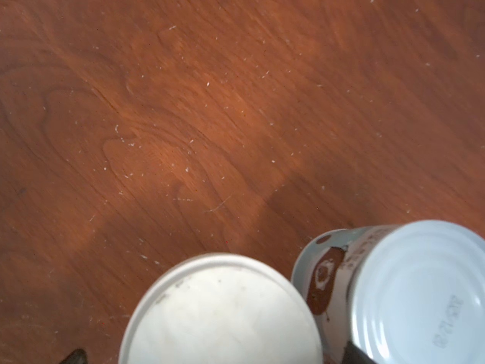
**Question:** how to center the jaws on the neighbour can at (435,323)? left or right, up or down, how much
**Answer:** right by 0.088 m and up by 0.006 m

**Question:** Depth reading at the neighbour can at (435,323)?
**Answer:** 0.102 m

